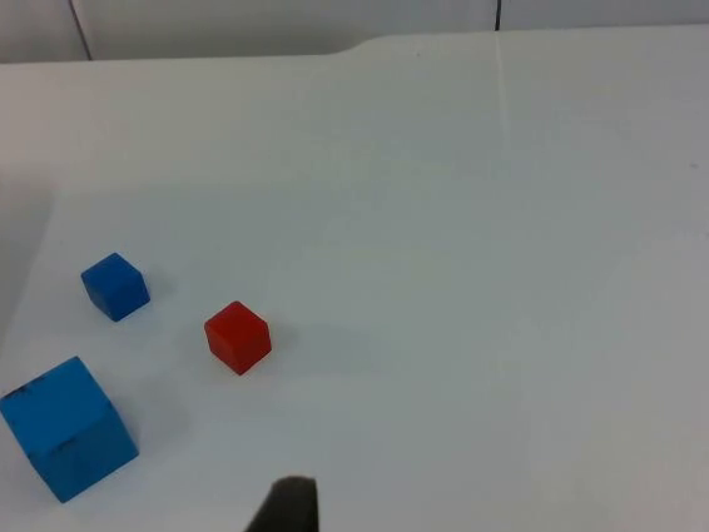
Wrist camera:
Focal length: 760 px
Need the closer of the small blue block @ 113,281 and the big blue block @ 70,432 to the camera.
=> the big blue block
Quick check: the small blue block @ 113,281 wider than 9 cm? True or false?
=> false
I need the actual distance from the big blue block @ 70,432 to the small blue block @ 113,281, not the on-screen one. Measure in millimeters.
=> roughly 130 mm
